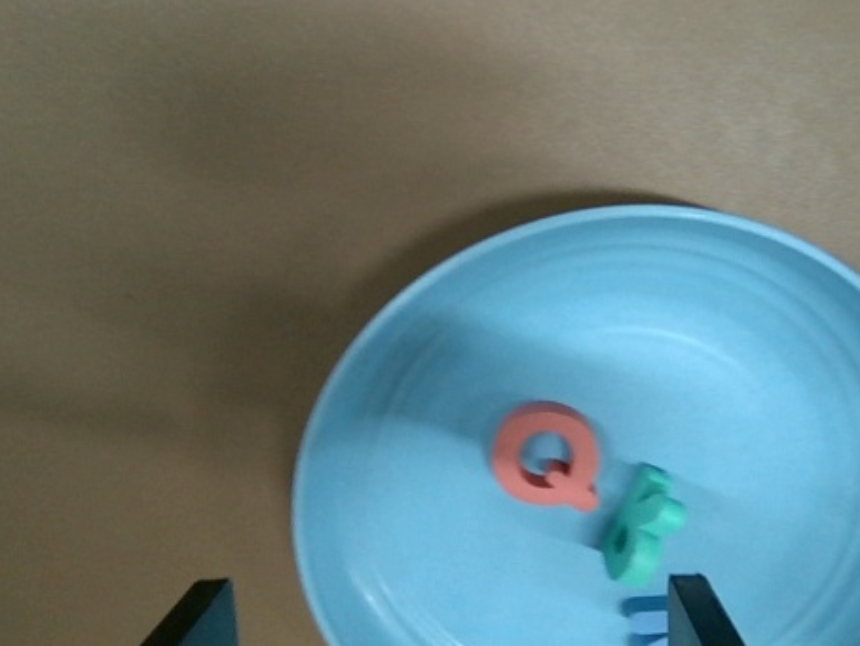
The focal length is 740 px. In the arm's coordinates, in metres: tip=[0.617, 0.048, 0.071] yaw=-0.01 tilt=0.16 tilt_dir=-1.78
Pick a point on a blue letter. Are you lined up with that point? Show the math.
Blue letter: at (654, 626)
Going straight down, the gripper lands at: (471, 451)
Error right in the image ≈ 0.060 m
Error up in the image ≈ -0.062 m
Image right, in the arm's axes = (cos(yaw), sin(yaw)) = (cos(-0.01), sin(-0.01)) = (1.000, -0.010)
Image up, in the arm's axes = (-sin(yaw), cos(yaw)) = (0.010, 1.000)
Move = error right × image right + error up × image up = 0.060 × (1.000, -0.010) + (-0.062) × (0.010, 1.000) = (0.059, -0.063) m
New position = tip + move = (0.617, 0.048) + (0.059, -0.063) = (0.676, -0.015) m
Distance to move = √(0.059² + (-0.063)²) = 0.086 m
Lined up (within 0.02 m)? 0.086 ≥ 0.02, so no
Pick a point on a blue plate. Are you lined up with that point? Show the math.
Blue plate: at (802, 373)
Going straight down, the gripper lands at: (471, 451)
Error right in the image ≈ 0.101 m
Error up in the image ≈ 0.025 m
Image right, in the arm's axes = (cos(yaw), sin(yaw)) = (cos(-0.01), sin(-0.01)) = (1.000, -0.010)
Image up, in the arm's axes = (-sin(yaw), cos(yaw)) = (0.010, 1.000)
Move = error right × image right + error up × image up = 0.101 × (1.000, -0.010) + 0.025 × (0.010, 1.000) = (0.101, 0.024) m
New position = tip + move = (0.617, 0.048) + (0.101, 0.024) = (0.718, 0.072) m
Distance to move = √(0.101² + 0.024²) = 0.104 m
Lined up (within 0.02 m)? 0.104 ≥ 0.02, so no
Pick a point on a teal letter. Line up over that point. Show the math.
Teal letter: at (644, 525)
Going straight down, the gripper lands at: (471, 451)
Error right in the image ≈ 0.052 m
Error up in the image ≈ -0.016 m
Image right, in the arm's axes = (cos(yaw), sin(yaw)) = (cos(-0.01), sin(-0.01)) = (1.000, -0.010)
Image up, in the arm's axes = (-sin(yaw), cos(yaw)) = (0.010, 1.000)
Move = error right × image right + error up × image up = 0.052 × (1.000, -0.010) + (-0.016) × (0.010, 1.000) = (0.052, -0.017) m
New position = tip + move = (0.617, 0.048) + (0.052, -0.017) = (0.669, 0.031) m
Distance to move = √(0.052² + (-0.017)²) = 0.055 m
Lined up to begin with (within 0.02 m)? 0.055 ≥ 0.02, so no
